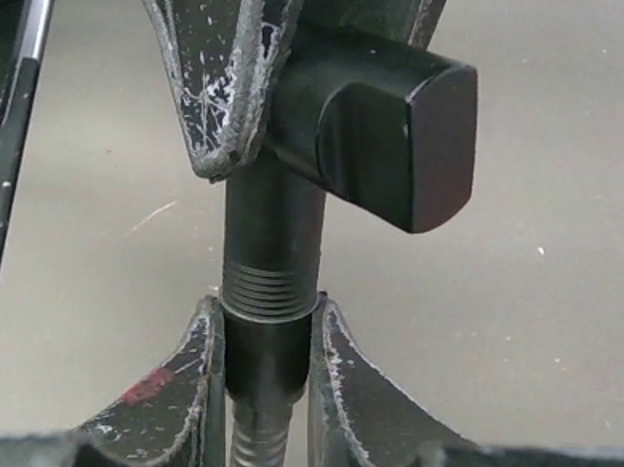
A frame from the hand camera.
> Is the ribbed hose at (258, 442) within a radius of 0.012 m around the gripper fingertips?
No.
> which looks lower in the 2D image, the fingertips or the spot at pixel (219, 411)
The spot at pixel (219, 411).
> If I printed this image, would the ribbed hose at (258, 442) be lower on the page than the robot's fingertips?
Yes.
